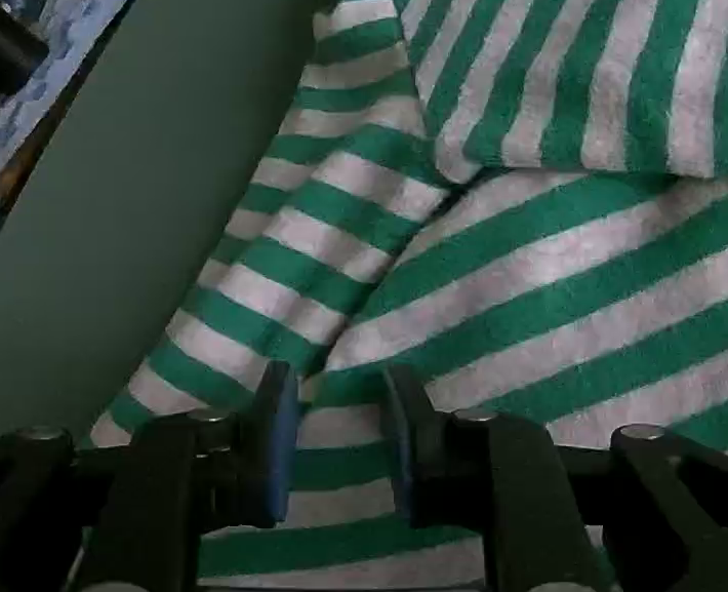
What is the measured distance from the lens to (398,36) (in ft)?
0.71

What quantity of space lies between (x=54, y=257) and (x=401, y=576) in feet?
0.94

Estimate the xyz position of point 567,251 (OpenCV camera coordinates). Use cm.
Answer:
(4.2, -0.9, 15.5)

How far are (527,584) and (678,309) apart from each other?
0.09 m

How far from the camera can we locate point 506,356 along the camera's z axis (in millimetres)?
158

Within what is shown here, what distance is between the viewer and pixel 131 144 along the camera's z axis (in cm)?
37.4

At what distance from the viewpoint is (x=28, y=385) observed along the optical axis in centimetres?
32.6

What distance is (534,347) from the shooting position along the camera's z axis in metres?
0.15

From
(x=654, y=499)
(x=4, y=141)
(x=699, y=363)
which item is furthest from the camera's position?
(x=4, y=141)

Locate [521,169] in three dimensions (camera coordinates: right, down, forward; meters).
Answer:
(0.036, -0.028, 0.169)

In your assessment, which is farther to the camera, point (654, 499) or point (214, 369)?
point (214, 369)

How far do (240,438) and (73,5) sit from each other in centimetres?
67.6

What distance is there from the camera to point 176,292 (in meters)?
0.28

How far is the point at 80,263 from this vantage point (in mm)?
347

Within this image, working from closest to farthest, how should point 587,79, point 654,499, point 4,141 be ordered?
point 654,499 < point 587,79 < point 4,141

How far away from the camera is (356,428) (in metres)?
0.17

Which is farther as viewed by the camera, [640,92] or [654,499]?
[640,92]

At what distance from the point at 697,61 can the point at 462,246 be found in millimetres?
67

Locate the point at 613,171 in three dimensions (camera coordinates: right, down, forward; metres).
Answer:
(0.053, -0.025, 0.154)

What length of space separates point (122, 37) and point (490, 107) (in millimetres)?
374

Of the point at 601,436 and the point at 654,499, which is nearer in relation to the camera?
the point at 654,499

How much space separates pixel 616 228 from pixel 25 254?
0.35 m

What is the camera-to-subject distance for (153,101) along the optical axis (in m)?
0.38
